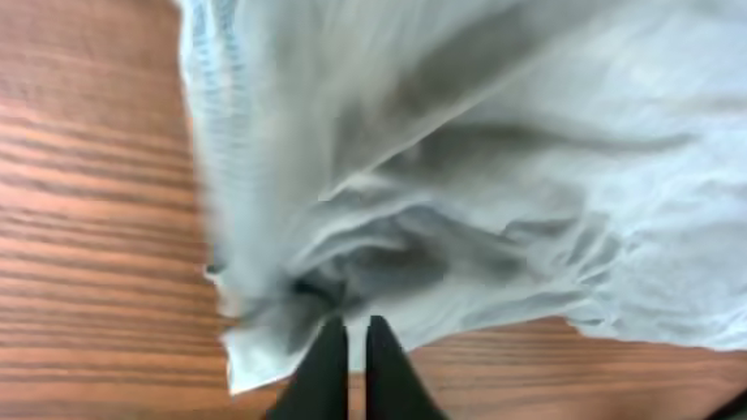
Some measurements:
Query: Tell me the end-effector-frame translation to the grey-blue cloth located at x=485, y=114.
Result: right by 4.2 centimeters, then up by 3.2 centimeters, then forward by 6.7 centimeters
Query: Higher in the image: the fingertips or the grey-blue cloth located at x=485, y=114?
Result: the grey-blue cloth located at x=485, y=114
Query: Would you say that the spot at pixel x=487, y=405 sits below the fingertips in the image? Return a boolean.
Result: true
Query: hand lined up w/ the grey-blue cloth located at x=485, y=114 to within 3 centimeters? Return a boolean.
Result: false
